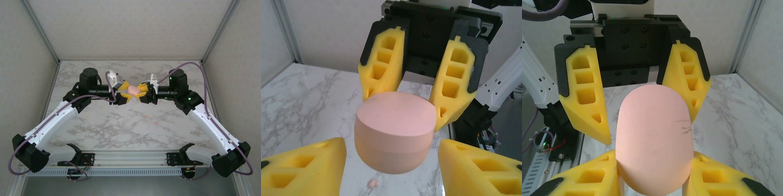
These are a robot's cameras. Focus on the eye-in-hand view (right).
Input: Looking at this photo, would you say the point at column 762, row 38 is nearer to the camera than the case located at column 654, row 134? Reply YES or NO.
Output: NO
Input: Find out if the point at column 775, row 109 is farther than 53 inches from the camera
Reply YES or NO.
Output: NO
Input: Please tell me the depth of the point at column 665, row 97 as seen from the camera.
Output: About 9.3 centimetres from the camera.
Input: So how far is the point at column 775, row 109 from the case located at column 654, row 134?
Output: Estimated: 70.7 centimetres.
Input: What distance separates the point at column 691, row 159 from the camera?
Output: Around 7.9 centimetres.
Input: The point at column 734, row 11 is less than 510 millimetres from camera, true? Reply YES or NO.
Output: NO
